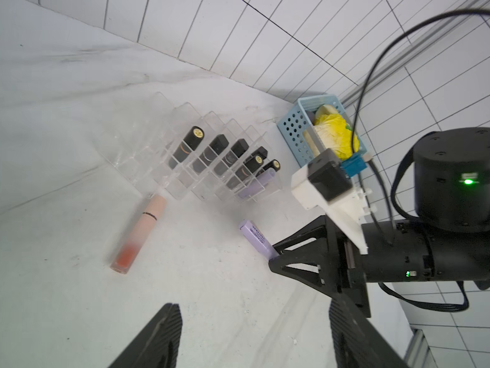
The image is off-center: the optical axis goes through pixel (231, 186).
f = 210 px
Query: Give me the signed offset of the frosted pink tube from the camera along each of the axes x right, y down, z forward, in meters.
Result: (-0.120, 0.048, 0.244)
